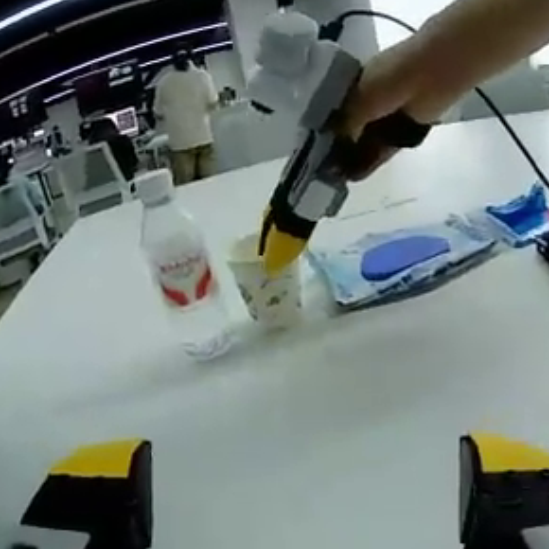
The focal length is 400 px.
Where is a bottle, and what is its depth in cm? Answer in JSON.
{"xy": [173, 243], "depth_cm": 31.4}
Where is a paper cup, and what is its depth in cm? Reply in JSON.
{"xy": [275, 298], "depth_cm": 36.9}
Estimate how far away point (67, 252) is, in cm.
79.1
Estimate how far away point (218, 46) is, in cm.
542.3
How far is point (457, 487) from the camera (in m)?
0.202
